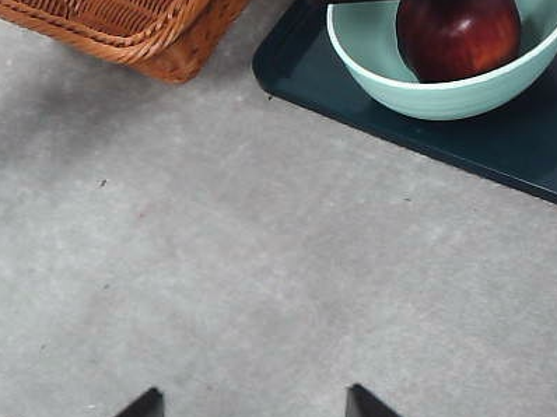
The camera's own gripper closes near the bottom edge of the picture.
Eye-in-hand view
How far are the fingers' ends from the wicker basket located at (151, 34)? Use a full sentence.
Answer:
The wicker basket is located 0.299 metres from the end effector's fingertips.
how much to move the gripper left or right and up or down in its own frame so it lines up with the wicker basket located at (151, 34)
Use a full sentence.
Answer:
The sideways and vertical offset from the gripper's axis to the wicker basket located at (151, 34) is 0.059 metres left and 0.059 metres up.
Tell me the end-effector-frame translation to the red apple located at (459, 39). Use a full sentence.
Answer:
Measured from the fingertips in the gripper's own frame, the red apple located at (459, 39) lies 0.098 metres right, 0.059 metres up and 0.213 metres forward.
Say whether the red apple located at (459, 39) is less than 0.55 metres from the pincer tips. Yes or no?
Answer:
yes
